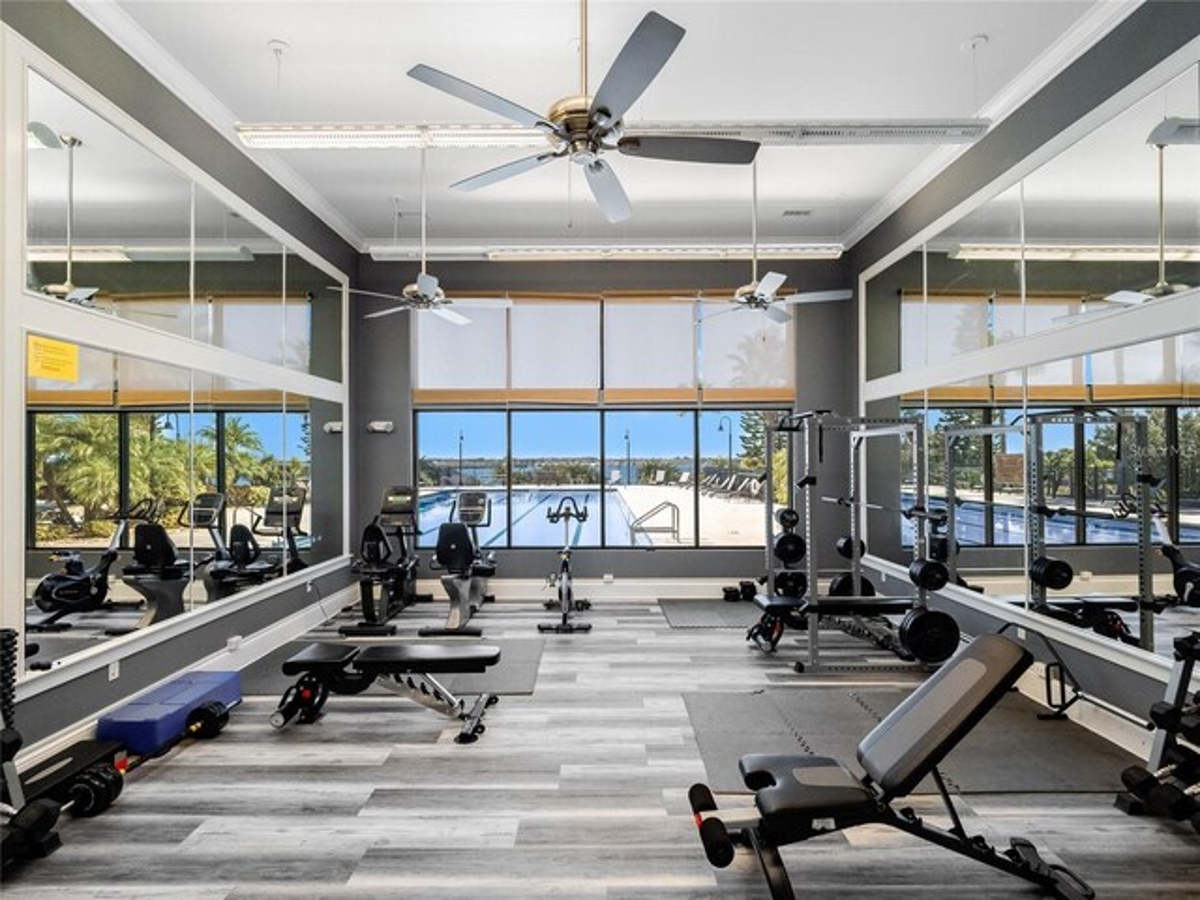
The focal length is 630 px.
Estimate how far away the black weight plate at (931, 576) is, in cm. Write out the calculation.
Opposite edges: (908, 574), (949, 574)
True size ≈ 29.2 cm
Size in the image = 949 - 908 = 41 px
Depth = focal length * true size / size in the image = 630 * 29.2 / 41 = 448.7 cm
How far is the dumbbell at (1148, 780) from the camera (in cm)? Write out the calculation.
Opposite edges: (1120, 775), (1170, 775)
True size ≈ 21.9 cm
Size in the image = 1170 - 1120 = 50 px
Depth = focal length * true size / size in the image = 630 * 21.9 / 50 = 275.9 cm
